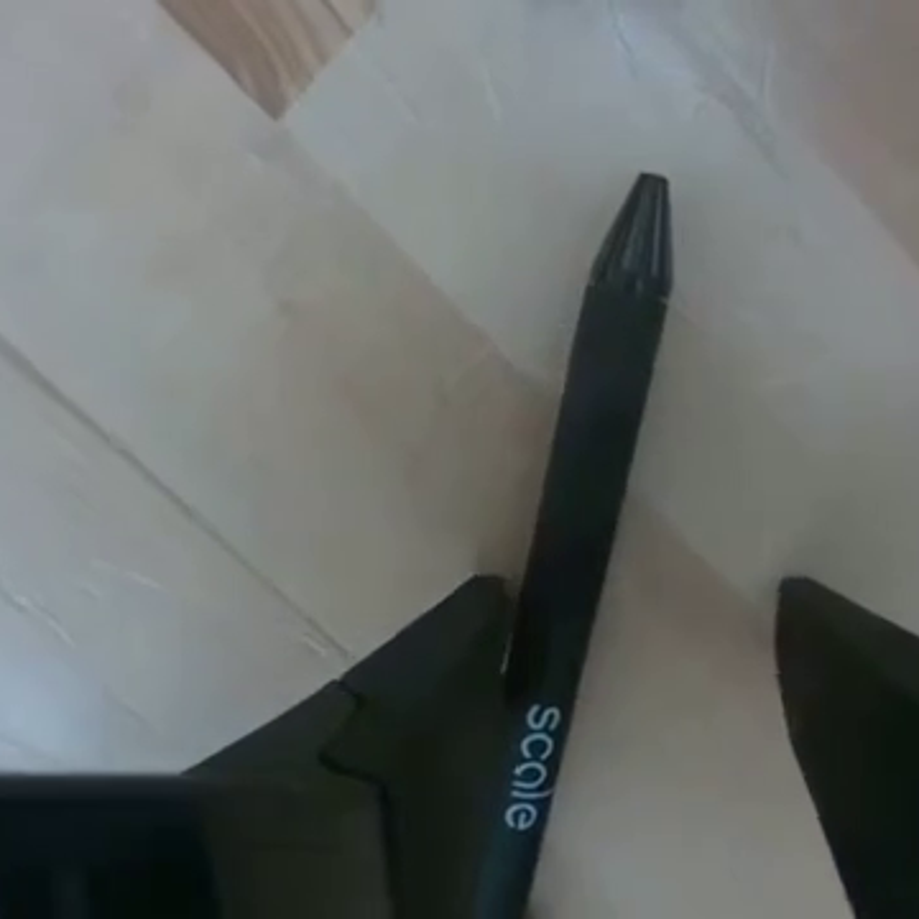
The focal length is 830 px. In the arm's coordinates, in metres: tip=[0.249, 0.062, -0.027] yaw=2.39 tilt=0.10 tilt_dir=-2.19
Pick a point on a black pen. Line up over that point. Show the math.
Black pen: at (585, 486)
Spot straight below the gripper: (646, 607)
Error right in the picture ≈ -0.008 m
Error up in the picture ≈ 0.022 m
Picture right, in the arm's axes = (cos(yaw), sin(yaw)) = (cos(2.39), sin(2.39)) = (-0.731, 0.683)
Picture up, in the arm's axes = (-sin(yaw), cos(yaw)) = (-0.683, -0.731)
Move = error right · picture right + error up · picture up = -0.008 · (-0.731, 0.683) + 0.022 · (-0.683, -0.731) = (-0.009, -0.022) m
New position = tip + move = (0.249, 0.062) + (-0.009, -0.022) = (0.240, 0.040) m
Distance to move = √((-0.009)² + (-0.022)²) = 0.024 m
Lined up before the move (within 0.02 m)? 0.024 ≥ 0.02, so no
